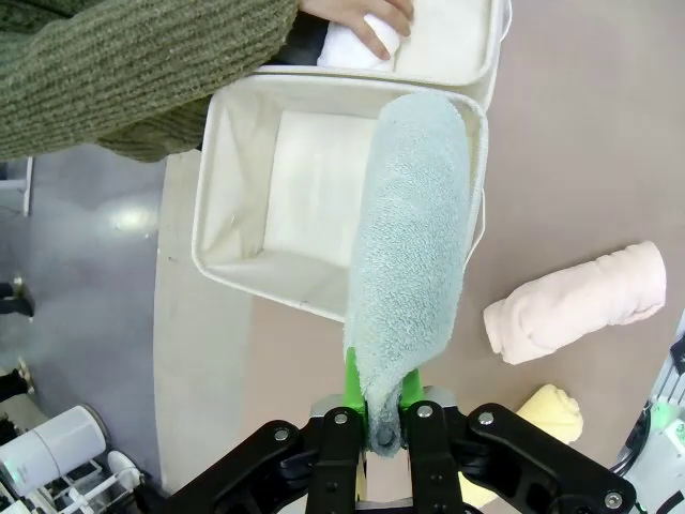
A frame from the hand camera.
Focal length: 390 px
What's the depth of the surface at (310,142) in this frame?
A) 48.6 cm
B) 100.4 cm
A)
